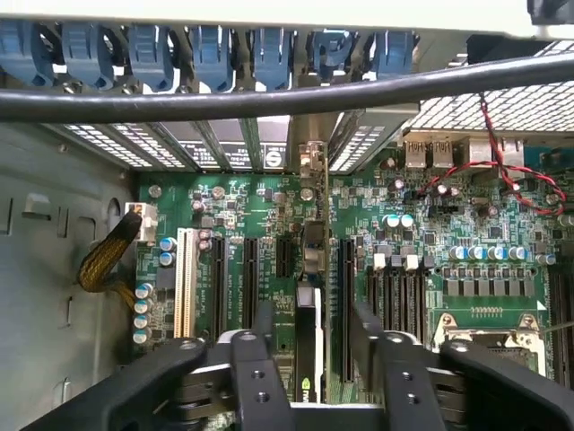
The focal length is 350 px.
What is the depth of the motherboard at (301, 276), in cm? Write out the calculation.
Actual span ≈ 28.1 cm
Endpoints: (137, 276), (563, 276)
Apparent span = 563 - 137 = 426 px
Depth = focal length × actual span / apparent span = 350 × 28.1 / 426 = 23.1 cm
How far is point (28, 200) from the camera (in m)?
0.139
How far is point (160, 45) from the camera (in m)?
0.113
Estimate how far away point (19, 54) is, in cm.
11.1
